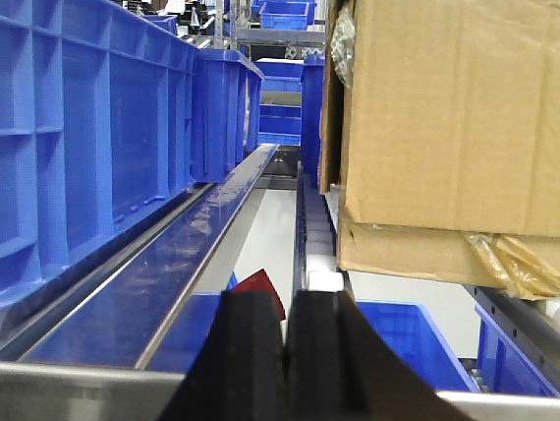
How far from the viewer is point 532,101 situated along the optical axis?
0.896 feet

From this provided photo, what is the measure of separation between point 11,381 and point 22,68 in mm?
138

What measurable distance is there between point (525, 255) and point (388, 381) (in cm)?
25.5

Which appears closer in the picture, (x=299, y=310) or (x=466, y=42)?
(x=299, y=310)

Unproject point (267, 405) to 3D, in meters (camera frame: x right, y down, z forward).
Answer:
(-0.002, 0.028, 0.072)

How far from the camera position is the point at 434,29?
10.52 inches

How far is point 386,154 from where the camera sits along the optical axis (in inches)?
11.42

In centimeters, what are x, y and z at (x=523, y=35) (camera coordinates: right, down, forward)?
(13.2, -9.5, 26.6)

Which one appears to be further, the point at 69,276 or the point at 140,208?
the point at 140,208

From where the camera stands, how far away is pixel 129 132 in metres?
0.384

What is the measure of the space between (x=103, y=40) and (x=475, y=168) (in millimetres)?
245

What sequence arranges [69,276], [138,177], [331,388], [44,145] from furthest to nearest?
[138,177]
[69,276]
[44,145]
[331,388]

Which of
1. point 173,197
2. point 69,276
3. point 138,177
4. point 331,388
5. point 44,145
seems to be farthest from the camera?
point 173,197

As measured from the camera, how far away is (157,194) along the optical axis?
468 mm

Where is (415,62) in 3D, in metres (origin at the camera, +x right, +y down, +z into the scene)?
(0.075, -0.082, 0.270)

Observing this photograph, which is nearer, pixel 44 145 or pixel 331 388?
pixel 331 388

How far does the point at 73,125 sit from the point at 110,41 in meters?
0.074

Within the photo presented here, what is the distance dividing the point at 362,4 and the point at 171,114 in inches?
10.81

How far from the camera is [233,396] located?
0.244ft

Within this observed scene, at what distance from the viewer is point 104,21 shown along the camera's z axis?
313 millimetres

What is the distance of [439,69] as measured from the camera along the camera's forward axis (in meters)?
0.272

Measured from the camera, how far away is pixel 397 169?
0.293 metres

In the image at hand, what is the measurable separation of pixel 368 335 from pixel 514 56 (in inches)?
9.29
